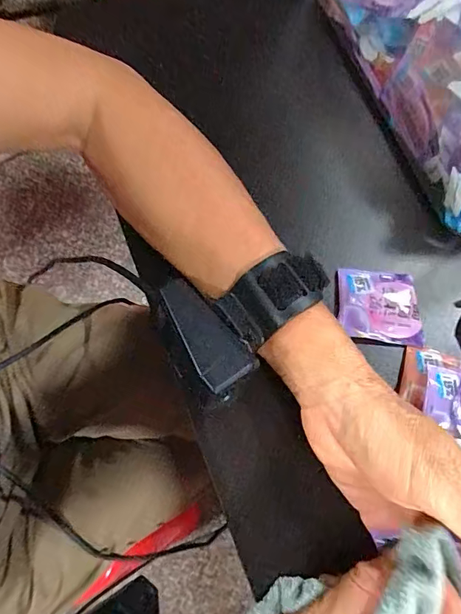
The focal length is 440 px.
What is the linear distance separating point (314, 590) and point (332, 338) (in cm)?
12.7

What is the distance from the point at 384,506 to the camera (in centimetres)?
23.4

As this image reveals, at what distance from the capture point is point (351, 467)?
0.765 feet

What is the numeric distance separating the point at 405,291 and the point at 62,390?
0.30m

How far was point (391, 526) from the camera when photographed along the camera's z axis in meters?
0.23

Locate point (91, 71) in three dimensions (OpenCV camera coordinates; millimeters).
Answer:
(-79, -134, 251)

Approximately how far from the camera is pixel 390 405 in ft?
0.72

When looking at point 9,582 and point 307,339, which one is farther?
point 9,582

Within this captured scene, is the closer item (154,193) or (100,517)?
(154,193)

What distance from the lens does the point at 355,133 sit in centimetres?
34.2

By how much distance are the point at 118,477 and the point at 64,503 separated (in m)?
0.05

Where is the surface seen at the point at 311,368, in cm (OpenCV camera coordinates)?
(4.2, 3.2, 23.0)

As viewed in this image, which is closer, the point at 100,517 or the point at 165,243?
the point at 165,243

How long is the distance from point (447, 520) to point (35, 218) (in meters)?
1.07

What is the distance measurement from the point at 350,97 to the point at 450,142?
0.297 ft

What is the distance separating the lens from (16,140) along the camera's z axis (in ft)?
0.82

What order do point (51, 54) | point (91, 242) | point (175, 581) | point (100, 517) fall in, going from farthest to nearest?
point (91, 242), point (175, 581), point (100, 517), point (51, 54)

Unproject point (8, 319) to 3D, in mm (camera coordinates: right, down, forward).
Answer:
(-213, 12, 424)

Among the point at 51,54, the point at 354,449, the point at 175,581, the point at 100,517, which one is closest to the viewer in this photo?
the point at 354,449

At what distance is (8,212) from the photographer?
1.05 metres

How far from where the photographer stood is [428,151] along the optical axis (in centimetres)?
29.1

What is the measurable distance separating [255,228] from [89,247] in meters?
0.88

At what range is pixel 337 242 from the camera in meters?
0.37
